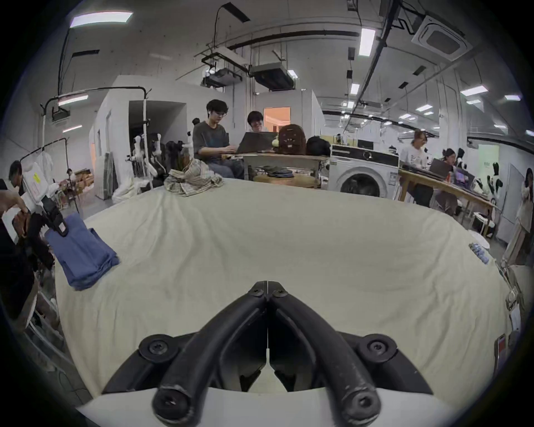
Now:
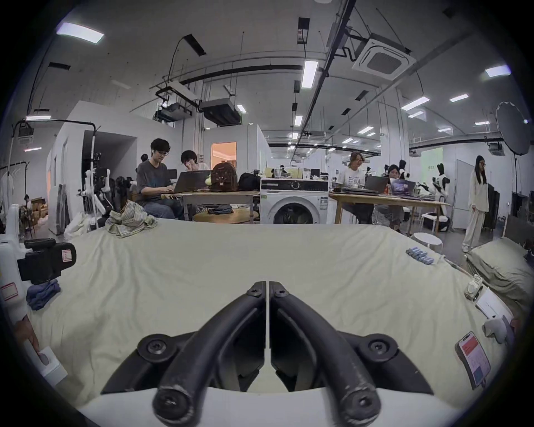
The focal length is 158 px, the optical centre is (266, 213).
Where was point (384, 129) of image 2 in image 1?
[443, 110]
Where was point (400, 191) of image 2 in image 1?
[460, 182]
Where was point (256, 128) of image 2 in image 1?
[310, 93]
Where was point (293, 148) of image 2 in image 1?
[347, 117]
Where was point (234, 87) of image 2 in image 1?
[284, 52]
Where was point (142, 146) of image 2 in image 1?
[191, 112]
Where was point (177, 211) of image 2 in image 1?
[237, 172]
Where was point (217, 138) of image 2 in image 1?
[269, 102]
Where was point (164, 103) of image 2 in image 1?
[212, 70]
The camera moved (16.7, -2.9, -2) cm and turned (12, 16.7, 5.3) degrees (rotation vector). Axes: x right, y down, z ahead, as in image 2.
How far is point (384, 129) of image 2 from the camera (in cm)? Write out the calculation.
Match in image 1: (443, 110)
Lens distortion: too large to triangulate
Depth by eye ≈ 457.2 cm
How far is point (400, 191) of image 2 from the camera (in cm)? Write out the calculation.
Match in image 1: (460, 182)
Lens distortion: too large to triangulate
Depth by eye ≈ 135.1 cm
